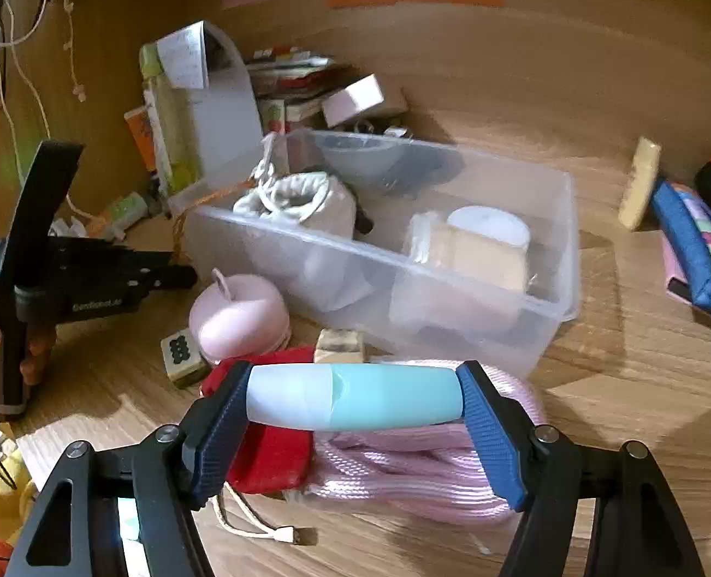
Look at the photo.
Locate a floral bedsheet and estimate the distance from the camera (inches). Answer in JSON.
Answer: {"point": null, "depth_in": null}
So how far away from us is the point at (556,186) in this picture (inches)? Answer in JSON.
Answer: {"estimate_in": 8.5}
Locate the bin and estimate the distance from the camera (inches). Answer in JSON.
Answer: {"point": [469, 296], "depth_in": 5.3}
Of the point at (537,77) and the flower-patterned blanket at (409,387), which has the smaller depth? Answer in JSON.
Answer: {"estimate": null}
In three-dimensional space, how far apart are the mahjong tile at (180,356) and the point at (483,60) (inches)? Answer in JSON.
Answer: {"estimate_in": 15.2}
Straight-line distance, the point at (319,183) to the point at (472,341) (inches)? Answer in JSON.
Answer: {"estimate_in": 4.7}
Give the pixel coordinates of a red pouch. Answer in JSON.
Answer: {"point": [273, 454]}
